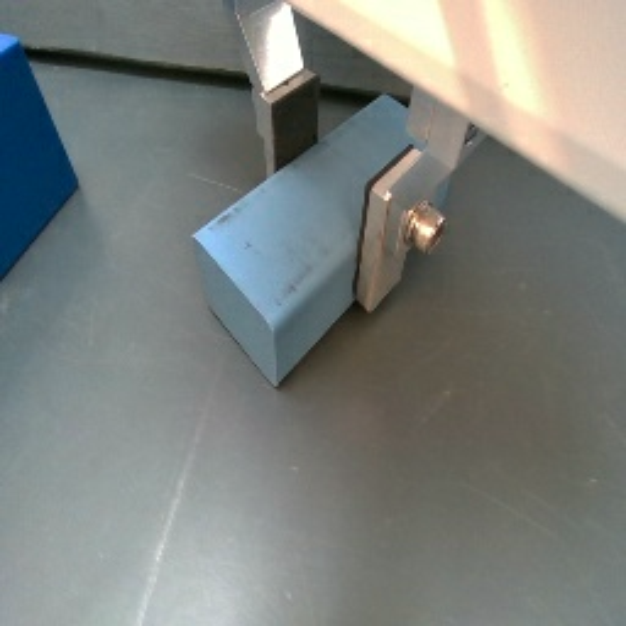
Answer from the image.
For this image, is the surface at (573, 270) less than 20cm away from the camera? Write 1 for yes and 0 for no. 1
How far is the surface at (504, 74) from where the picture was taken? 6.1cm
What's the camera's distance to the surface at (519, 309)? 14.4cm
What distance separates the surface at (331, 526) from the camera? 10.5cm
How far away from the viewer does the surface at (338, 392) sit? 12.6cm
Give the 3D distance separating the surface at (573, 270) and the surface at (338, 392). 10.7cm
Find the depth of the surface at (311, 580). 9.9cm
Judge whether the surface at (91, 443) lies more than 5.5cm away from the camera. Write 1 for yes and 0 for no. 1
